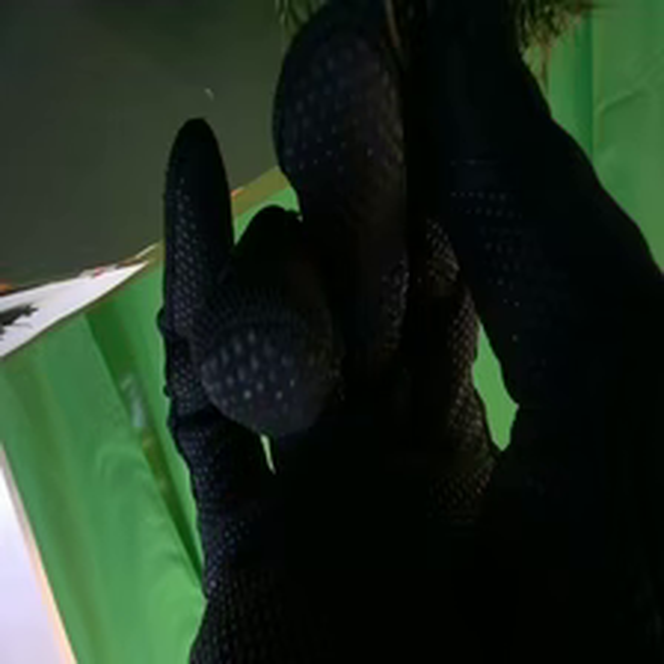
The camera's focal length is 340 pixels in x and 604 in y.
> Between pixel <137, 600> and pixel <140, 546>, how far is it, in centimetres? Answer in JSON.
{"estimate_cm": 10.2}
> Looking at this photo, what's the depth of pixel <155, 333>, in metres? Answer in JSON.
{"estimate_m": 0.883}
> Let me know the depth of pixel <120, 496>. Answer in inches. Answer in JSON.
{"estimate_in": 35.6}
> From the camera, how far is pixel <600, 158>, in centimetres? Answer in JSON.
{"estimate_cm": 77.5}
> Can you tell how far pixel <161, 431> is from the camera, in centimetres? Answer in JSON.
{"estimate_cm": 90.1}
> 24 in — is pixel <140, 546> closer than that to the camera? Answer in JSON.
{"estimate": false}
